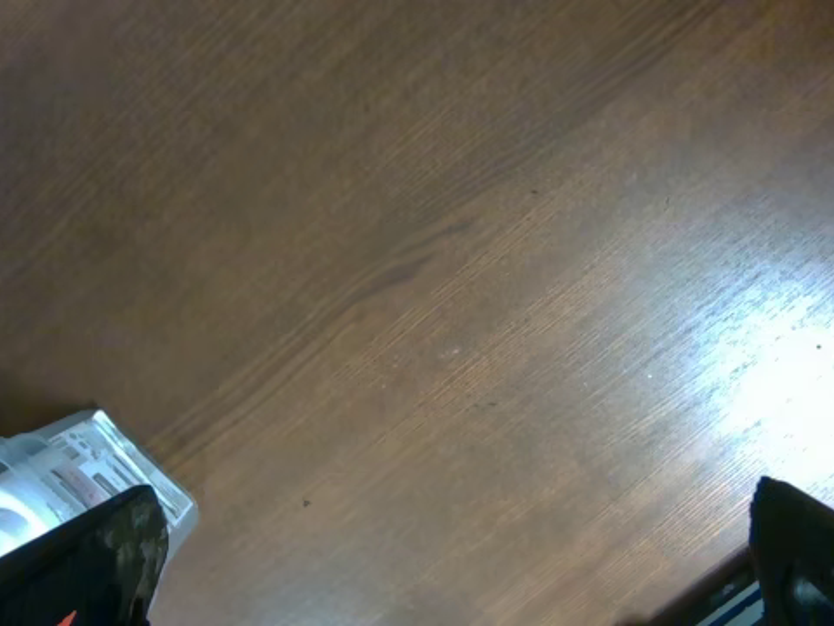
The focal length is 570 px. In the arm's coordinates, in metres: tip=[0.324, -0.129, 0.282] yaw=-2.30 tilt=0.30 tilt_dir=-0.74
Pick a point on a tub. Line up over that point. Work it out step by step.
Tub: at (42, 487)
Where the gripper would land: (437, 306)
Offset right in the picture ≈ -0.215 m
Offset up in the picture ≈ -0.088 m
Picture right, in the arm's axes = (cos(yaw), sin(yaw)) = (cos(-2.30), sin(-2.30)) = (-0.666, -0.746)
Picture up, in the arm's axes = (-sin(yaw), cos(yaw)) = (0.746, -0.666)
Move = offset right · picture right + offset up · picture up = -0.215 · (-0.666, -0.746) + (-0.088) · (0.746, -0.666) = (0.078, 0.219) m
New position = tip + move = (0.324, -0.129) + (0.078, 0.219) = (0.402, 0.090) m
Distance to move = √(0.078² + 0.219²) = 0.232 m
Lined up to begin with (within 0.02 m)? 0.232 ≥ 0.02, so no
